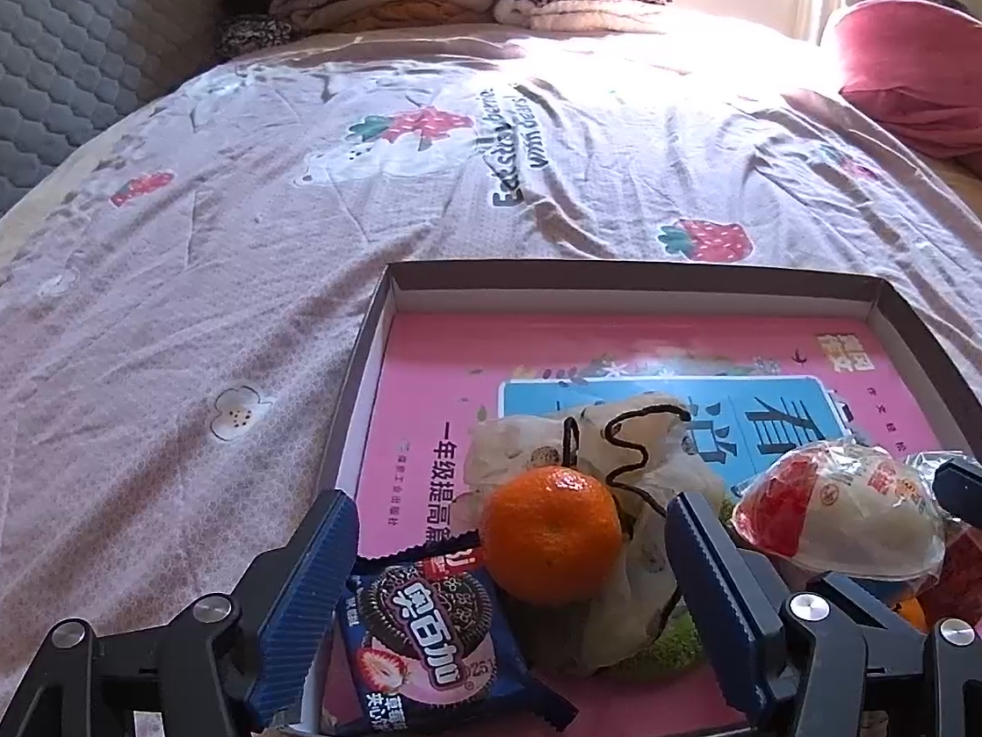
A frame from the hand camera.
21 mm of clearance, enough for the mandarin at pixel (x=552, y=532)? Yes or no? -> no
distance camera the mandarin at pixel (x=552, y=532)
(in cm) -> 14 cm
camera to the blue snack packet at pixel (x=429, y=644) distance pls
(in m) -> 0.14 m
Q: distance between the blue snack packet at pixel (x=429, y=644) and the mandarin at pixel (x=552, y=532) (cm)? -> 5 cm
